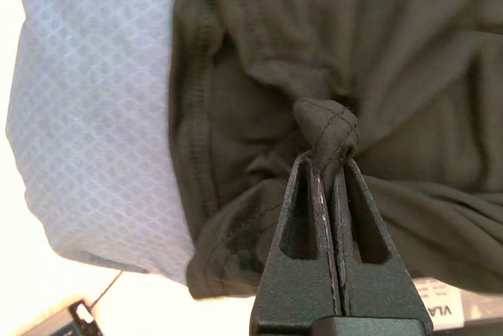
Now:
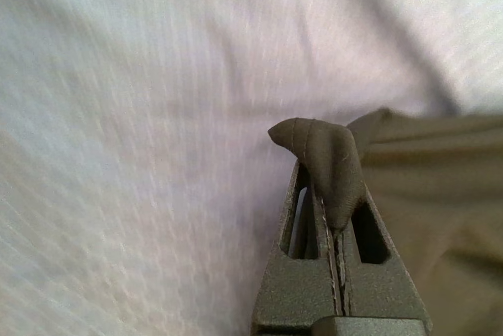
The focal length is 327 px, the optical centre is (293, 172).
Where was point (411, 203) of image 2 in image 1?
out of view
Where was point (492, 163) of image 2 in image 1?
out of view
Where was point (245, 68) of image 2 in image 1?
out of view
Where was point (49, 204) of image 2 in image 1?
out of view
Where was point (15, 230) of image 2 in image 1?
out of view
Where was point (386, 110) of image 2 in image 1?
out of view
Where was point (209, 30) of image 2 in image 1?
out of view
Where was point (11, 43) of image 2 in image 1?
out of view
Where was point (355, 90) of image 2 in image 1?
out of view
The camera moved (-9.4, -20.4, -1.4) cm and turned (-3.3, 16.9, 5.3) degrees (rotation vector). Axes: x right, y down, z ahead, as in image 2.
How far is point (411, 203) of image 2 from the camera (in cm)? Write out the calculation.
Same point in image 1: out of view, so can't triangulate
Estimated depth ≈ 17.4 cm
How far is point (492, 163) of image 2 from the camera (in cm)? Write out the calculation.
Same point in image 1: out of view, so can't triangulate
Estimated depth ≈ 18.5 cm
